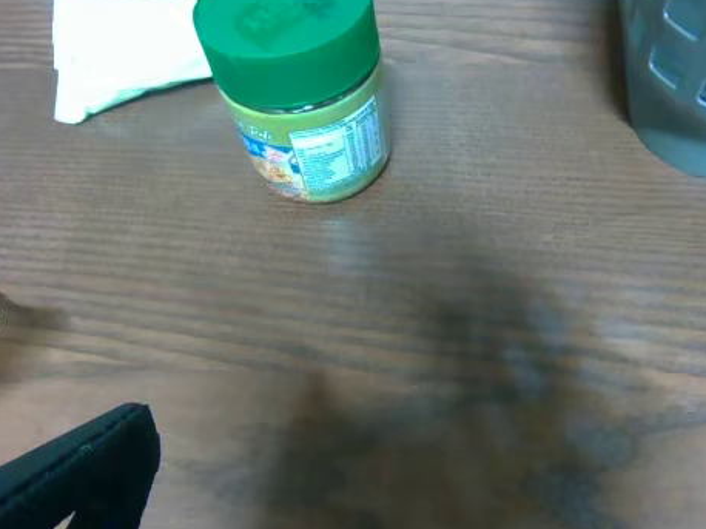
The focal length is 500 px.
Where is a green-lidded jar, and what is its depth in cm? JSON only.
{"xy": [287, 30], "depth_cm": 17.5}
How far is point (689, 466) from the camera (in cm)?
16.8
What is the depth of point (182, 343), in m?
0.204
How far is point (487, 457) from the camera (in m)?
0.174
